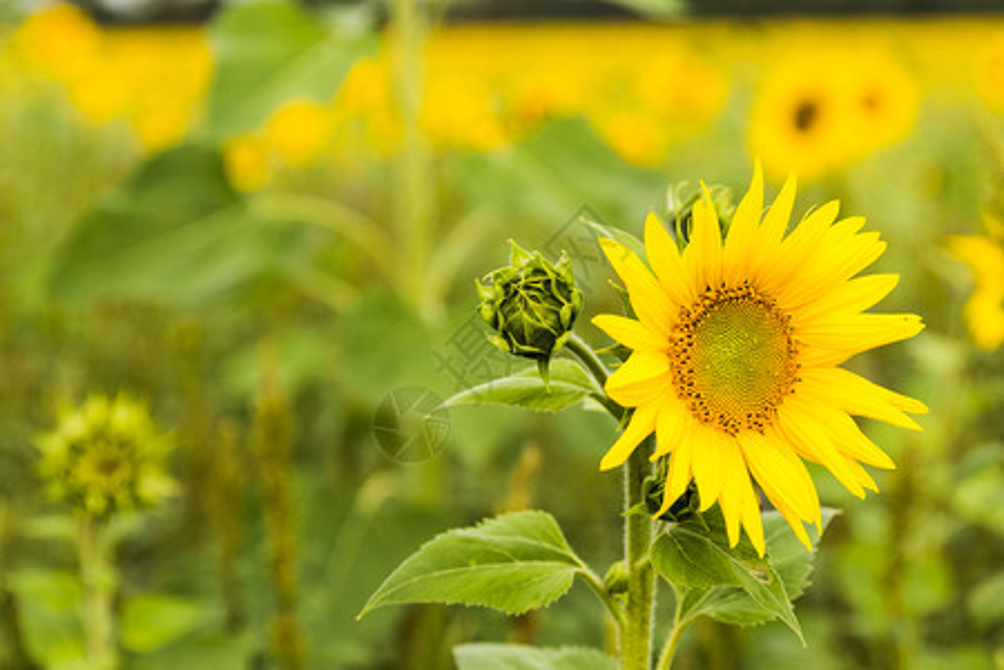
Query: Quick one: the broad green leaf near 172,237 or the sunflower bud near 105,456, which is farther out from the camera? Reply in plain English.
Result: The broad green leaf is farther.
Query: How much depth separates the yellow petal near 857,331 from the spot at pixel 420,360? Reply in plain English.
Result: My estimate is 568 millimeters.
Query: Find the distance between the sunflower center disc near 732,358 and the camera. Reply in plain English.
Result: I'd estimate 590 millimeters.
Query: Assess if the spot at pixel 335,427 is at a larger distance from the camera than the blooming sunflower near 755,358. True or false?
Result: True
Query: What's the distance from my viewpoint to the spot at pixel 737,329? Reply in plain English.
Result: Its depth is about 590 millimeters.
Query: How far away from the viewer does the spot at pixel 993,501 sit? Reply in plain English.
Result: Looks like 1018 millimeters.
